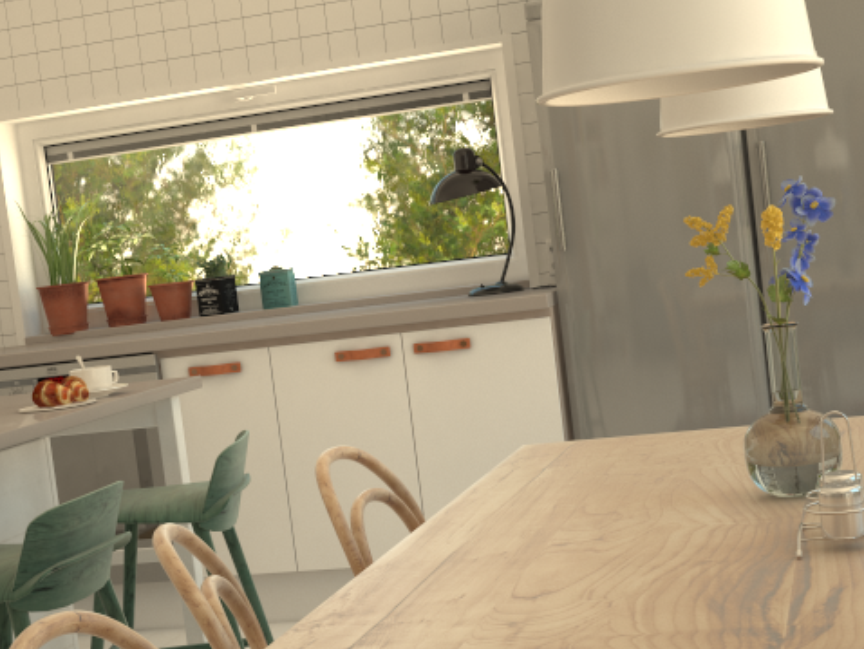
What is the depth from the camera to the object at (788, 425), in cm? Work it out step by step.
Opposite edges: (788, 180), (794, 496)
Real size across the view: about 38.7 cm
Size in the image = sqrt((794 - 788)^2 + (496 - 180)^2) = 316 px
Focal length: about 1600 px
Distance from the camera = focal length * real size / size in the image = 1600 * 38.7 / 316 = 195.9 cm
